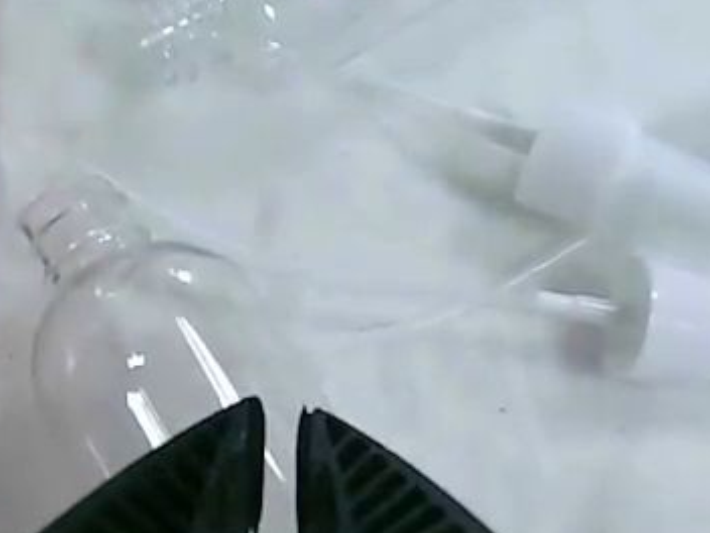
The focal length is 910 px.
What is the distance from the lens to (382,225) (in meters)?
0.20

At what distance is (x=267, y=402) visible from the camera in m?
0.18

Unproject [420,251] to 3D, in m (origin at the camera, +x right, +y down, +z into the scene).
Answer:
(0.014, -0.003, 0.202)

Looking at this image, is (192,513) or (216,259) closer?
(192,513)

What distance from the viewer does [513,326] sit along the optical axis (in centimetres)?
19.9

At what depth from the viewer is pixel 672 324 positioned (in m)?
0.18

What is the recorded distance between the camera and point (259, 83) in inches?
8.29

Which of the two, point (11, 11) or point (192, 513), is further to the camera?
point (11, 11)

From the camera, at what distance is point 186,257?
0.634 ft

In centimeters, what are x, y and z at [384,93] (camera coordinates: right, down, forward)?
(0.7, -3.9, 21.4)

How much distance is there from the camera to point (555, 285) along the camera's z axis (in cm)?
20.2

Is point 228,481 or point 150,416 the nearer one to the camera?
point 228,481

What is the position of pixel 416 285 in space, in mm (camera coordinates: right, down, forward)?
(13, 4, 199)

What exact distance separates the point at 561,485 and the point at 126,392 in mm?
91

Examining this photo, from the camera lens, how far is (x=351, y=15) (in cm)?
22.0

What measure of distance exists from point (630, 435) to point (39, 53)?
153 mm

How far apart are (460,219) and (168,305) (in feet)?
0.22

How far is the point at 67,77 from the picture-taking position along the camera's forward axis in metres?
0.20

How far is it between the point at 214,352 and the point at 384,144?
6.1 cm

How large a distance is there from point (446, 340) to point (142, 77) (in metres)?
0.09

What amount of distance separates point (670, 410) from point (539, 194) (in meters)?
0.05
